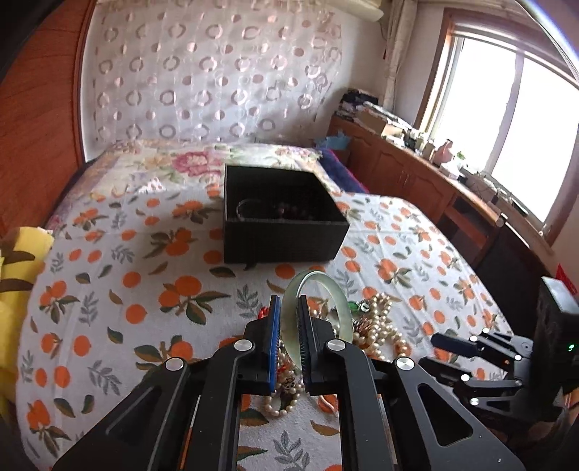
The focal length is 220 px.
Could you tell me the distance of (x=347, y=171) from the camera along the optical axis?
1.255 m

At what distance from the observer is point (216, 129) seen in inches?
69.43

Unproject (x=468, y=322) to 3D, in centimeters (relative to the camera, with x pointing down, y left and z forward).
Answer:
(10.9, -25.6, 22.9)

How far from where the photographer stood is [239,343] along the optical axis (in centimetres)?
7.7

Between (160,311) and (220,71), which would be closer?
(160,311)

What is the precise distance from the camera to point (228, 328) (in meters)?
0.176

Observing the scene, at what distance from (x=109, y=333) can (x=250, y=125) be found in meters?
2.109

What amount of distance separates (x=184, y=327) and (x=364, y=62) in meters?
2.602

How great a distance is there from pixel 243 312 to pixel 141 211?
0.207 m

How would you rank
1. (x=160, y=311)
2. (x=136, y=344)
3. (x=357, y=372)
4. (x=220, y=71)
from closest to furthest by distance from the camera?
(x=357, y=372)
(x=136, y=344)
(x=160, y=311)
(x=220, y=71)

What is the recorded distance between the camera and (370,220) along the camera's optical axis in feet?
1.177

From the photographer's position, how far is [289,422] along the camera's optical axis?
0.413ft

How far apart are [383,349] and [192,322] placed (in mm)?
179

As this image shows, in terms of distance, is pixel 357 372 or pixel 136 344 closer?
pixel 357 372

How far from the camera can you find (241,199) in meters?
0.301

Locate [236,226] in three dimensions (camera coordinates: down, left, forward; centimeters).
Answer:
(-1.8, 4.7, 19.4)

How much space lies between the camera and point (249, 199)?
303mm

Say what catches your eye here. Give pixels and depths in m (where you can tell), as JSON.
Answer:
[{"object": "yellow plush toy", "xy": [14, 268]}, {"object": "pale green jade bangle", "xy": [318, 286]}, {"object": "open black box", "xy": [278, 214], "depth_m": 0.274}]
